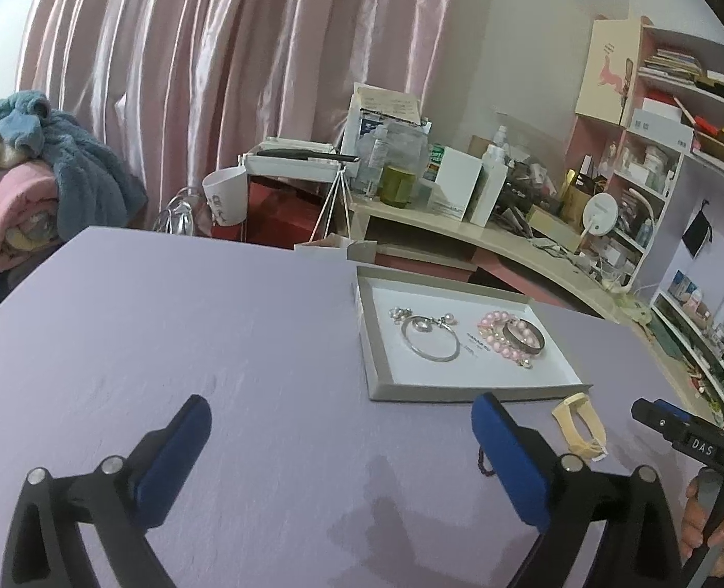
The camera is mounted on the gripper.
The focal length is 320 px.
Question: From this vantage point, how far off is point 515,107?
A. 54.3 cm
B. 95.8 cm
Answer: B. 95.8 cm

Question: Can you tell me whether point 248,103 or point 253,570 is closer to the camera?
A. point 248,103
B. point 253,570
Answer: B. point 253,570

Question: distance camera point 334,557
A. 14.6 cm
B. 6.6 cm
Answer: A. 14.6 cm

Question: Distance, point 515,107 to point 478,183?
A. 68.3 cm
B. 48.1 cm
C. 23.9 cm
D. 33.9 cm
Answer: B. 48.1 cm

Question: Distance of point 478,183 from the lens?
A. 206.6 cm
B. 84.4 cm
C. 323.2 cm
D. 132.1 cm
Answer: B. 84.4 cm

